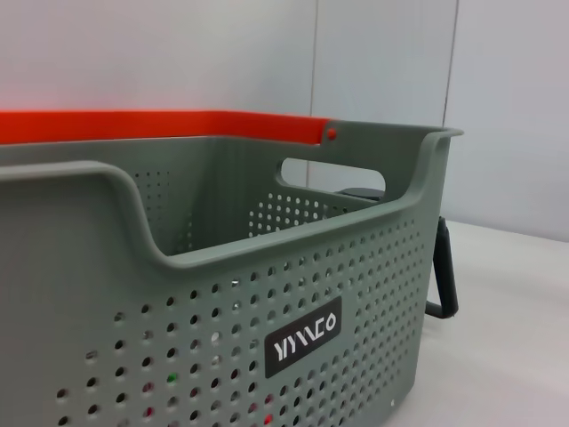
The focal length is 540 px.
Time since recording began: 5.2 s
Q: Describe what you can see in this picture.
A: A grey-green plastic basket with rows of small holes, a dark label and a red-orange handle fills much of the view. Part of a black object shows behind its right side. The basket is on a white surface in front of a plain white wall with thin vertical seams.
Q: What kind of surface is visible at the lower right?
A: A plain white surface
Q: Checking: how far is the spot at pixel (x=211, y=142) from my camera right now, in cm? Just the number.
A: 50.8
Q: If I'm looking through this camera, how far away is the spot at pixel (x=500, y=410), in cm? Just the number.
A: 38.7
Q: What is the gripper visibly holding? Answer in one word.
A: Nothing
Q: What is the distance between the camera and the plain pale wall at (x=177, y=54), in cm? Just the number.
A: 49.0
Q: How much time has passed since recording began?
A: 5.2 s
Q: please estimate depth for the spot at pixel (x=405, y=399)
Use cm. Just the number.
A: 39.5
